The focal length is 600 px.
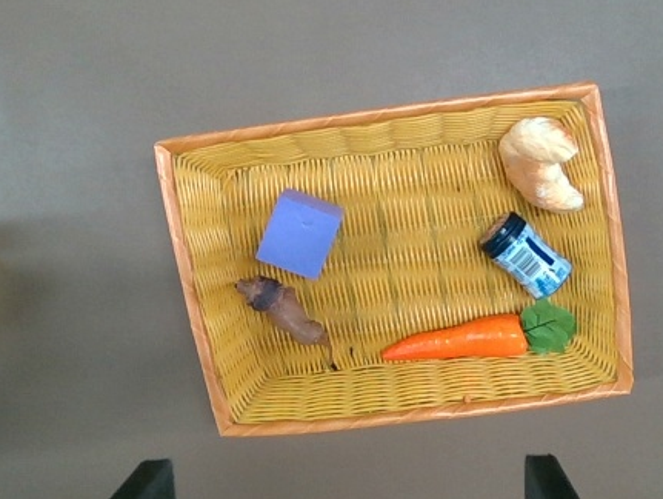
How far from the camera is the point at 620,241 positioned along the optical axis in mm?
500

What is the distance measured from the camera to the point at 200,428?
645 mm

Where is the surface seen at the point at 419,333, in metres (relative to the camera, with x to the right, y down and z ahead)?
(0.088, 0.084, 0.590)

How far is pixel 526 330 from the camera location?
0.551m

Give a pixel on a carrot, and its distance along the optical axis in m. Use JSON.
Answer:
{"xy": [457, 336], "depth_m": 0.570}

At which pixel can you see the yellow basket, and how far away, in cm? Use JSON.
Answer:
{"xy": [189, 277], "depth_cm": 54.8}

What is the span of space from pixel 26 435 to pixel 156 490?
2.030ft

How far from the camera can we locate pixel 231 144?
1.761 feet

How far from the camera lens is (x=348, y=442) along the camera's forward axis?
627 mm

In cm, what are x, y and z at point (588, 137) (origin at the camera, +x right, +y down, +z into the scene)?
(22.4, -9.8, 50.0)

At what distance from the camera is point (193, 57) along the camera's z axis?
59.0cm

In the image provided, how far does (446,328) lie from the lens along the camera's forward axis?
58.1 cm

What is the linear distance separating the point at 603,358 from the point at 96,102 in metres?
0.550

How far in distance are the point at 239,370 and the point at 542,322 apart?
29.4cm

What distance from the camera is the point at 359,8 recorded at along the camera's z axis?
0.563 meters

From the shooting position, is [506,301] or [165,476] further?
[506,301]

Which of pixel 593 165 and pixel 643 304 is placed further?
pixel 643 304

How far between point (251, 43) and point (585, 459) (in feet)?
1.770

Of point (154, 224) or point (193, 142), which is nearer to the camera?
point (193, 142)
